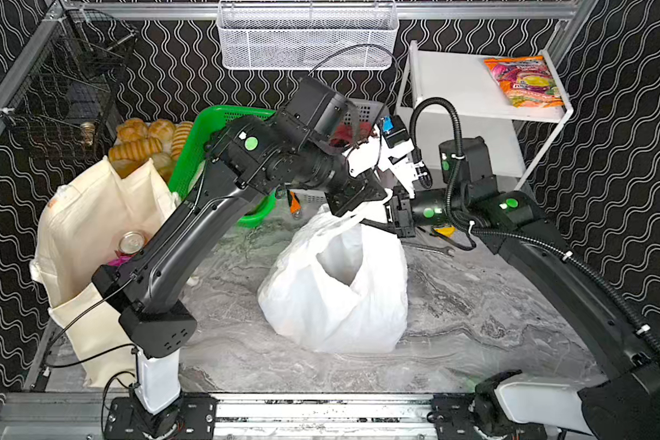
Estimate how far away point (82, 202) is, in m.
0.765
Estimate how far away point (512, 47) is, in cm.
104.3
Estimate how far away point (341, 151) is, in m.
0.583
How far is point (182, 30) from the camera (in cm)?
101.2
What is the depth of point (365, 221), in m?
0.676
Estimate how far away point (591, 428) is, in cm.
46.5
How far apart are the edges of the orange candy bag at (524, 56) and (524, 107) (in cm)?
14.3
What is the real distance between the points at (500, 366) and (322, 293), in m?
0.435
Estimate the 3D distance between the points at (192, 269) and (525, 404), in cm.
53.1
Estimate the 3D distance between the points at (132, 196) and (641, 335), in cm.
77.9
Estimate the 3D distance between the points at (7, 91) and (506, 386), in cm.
99.5
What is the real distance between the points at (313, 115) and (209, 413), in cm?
61.8
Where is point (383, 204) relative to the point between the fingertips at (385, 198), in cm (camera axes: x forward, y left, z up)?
1.8, -0.2, -1.0
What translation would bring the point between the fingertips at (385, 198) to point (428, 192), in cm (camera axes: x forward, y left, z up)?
1.6, -7.1, 0.8
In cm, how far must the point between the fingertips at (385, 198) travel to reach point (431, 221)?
8.3
